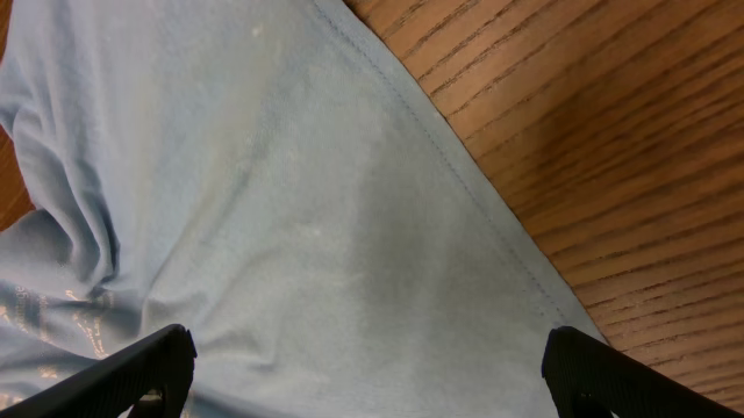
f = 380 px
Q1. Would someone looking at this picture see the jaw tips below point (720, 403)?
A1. no

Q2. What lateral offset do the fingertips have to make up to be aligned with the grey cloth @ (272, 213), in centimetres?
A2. 5.0 to the left

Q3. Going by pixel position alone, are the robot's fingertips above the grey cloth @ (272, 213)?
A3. no

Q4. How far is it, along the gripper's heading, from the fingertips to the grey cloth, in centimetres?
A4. 10.4

